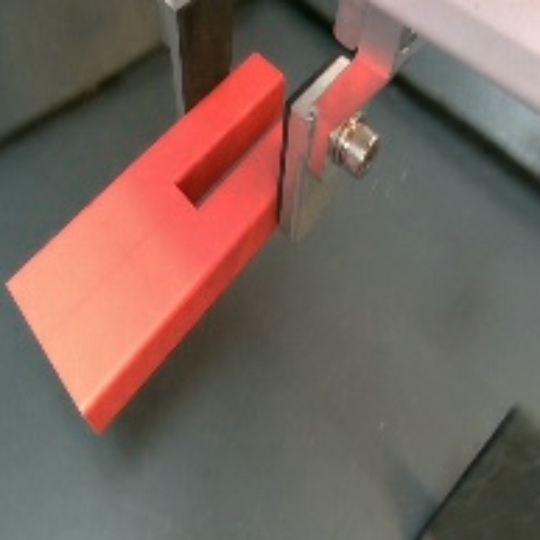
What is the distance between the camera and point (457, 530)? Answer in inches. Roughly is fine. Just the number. 6
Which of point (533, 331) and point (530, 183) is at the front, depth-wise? point (533, 331)
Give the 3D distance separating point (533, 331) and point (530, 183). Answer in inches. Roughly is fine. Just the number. 3
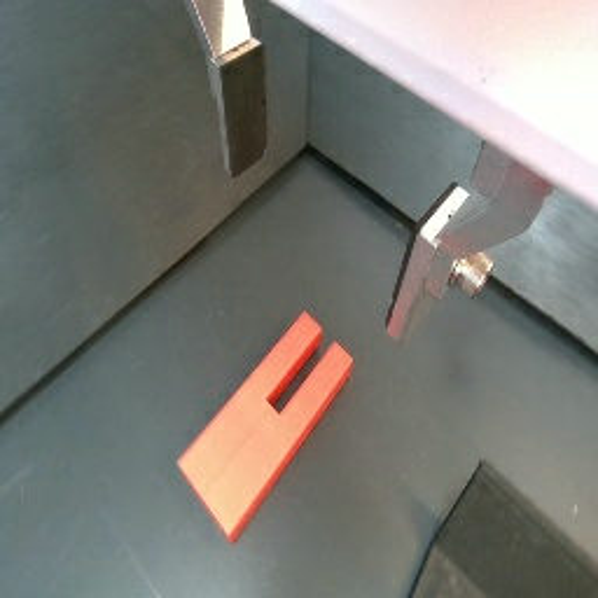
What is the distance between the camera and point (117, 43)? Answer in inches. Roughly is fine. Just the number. 9
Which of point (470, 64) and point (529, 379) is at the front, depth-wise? point (470, 64)
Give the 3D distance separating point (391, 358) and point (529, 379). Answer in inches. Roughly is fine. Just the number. 4
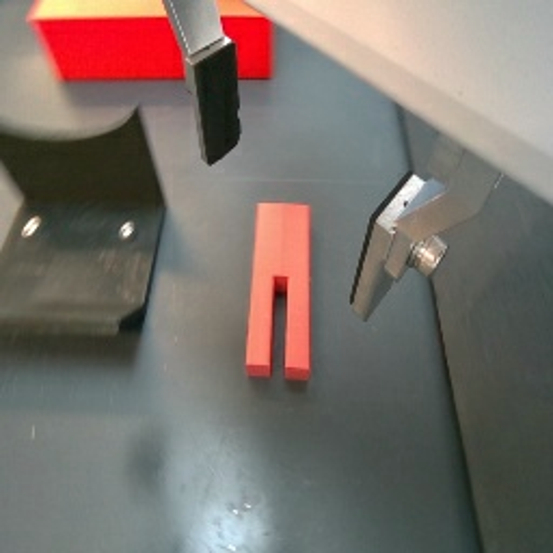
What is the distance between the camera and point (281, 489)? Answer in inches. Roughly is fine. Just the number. 8
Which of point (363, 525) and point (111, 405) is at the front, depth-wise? point (363, 525)
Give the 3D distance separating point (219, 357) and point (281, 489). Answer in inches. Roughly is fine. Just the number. 3
